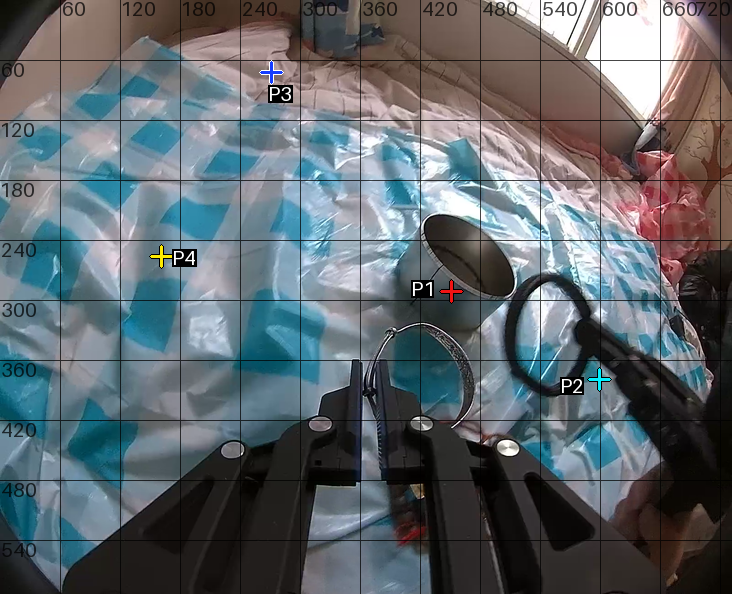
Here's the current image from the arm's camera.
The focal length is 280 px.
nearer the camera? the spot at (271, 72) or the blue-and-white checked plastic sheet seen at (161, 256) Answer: blue-and-white checked plastic sheet seen at (161, 256)
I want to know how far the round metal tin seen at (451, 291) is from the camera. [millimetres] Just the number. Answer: 201
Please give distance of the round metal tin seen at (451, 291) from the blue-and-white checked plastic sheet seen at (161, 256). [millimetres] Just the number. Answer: 225
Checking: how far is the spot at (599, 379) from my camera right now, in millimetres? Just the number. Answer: 228
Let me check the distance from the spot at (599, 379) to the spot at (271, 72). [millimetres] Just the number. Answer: 760
